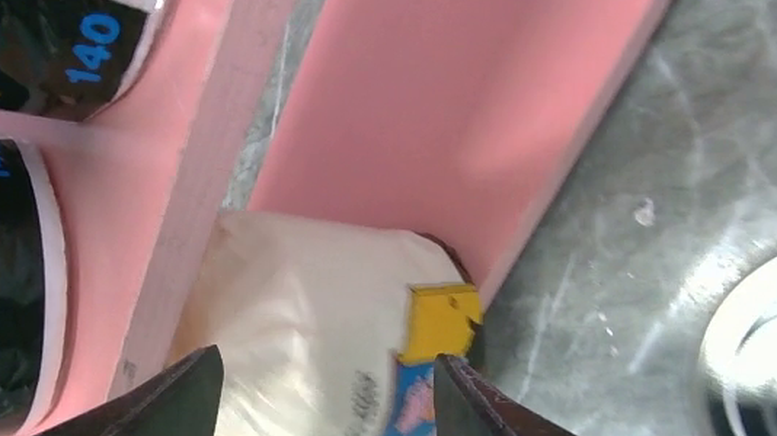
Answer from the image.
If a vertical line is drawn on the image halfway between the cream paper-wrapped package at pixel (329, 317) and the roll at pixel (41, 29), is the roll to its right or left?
left
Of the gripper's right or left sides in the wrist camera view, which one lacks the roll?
right
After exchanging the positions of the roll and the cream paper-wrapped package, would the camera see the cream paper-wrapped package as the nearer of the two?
yes
